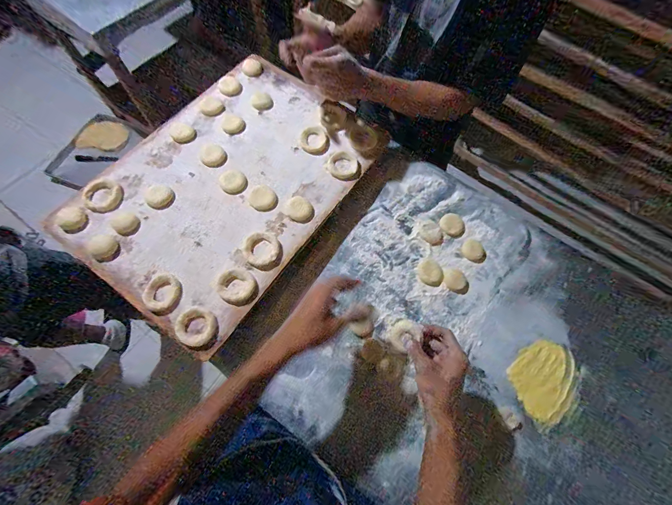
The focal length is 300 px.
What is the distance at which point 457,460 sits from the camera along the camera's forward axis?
36.4 cm

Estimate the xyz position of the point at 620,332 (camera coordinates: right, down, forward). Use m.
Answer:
(0.499, 0.139, 0.525)

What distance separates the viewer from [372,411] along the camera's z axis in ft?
1.700

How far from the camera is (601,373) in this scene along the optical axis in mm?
525

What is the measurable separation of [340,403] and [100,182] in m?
0.609

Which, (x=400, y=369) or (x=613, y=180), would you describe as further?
(x=613, y=180)

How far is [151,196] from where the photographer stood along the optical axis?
581mm

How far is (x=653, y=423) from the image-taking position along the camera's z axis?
17.34 inches

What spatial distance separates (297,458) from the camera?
48.6cm

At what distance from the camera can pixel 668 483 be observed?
394 mm

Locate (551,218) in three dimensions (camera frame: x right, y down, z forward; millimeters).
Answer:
(485, -77, 674)

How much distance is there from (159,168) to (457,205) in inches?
25.18

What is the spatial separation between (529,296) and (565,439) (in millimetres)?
252

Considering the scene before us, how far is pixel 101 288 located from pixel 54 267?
0.068 m

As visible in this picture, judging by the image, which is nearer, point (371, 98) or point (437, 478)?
point (437, 478)

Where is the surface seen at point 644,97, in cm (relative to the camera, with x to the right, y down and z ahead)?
(56.8, -28.5, 55.1)

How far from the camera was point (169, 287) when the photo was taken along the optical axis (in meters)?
0.520

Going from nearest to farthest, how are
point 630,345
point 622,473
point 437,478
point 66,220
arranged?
point 437,478, point 622,473, point 630,345, point 66,220

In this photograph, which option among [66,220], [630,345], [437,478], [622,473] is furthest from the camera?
[66,220]

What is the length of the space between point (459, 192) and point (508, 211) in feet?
0.387

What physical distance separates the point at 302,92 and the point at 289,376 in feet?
2.074

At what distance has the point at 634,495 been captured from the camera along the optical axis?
0.415m
